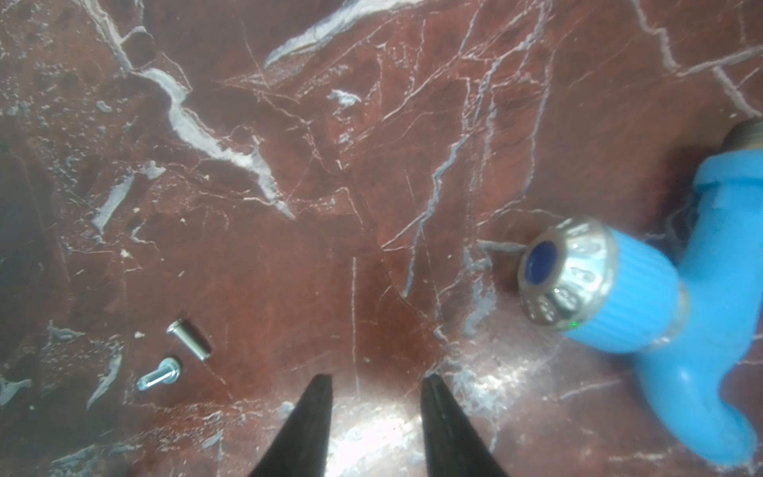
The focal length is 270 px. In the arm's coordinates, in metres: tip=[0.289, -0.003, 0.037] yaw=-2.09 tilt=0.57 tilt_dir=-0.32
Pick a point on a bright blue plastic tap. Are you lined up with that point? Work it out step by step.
Bright blue plastic tap: pixel (619, 289)
Going straight down, the gripper lands at: (384, 360)
Gap right in the picture ~ 0.071 m
Gap up in the picture ~ 0.035 m
Picture right, in the arm's axes = (cos(yaw), sin(yaw)) = (cos(-2.09), sin(-2.09)) = (-0.496, -0.868)
Picture up, in the arm's axes = (-sin(yaw), cos(yaw)) = (0.868, -0.496)
Move = gap right * picture right + gap up * picture up = 0.071 * (-0.496, -0.868) + 0.035 * (0.868, -0.496) = (-0.005, -0.079) m
Goal = tip + move = (0.289, -0.003) + (-0.005, -0.079) = (0.284, -0.082) m
Length of the move = sqrt((-0.005)**2 + (-0.079)**2) = 0.079 m
Lined up (within 0.02 m)? 0.079 >= 0.02, so no
